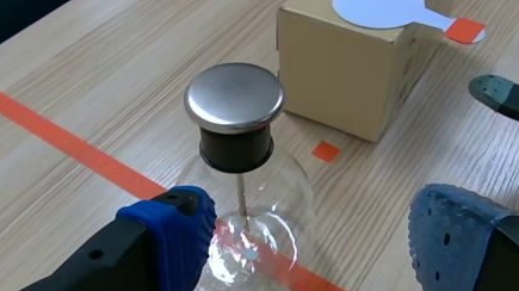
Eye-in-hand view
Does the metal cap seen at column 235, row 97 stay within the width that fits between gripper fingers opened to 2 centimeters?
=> no
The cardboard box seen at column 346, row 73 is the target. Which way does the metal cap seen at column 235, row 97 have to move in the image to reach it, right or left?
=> right
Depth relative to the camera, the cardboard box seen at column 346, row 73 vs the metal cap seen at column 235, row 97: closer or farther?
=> farther
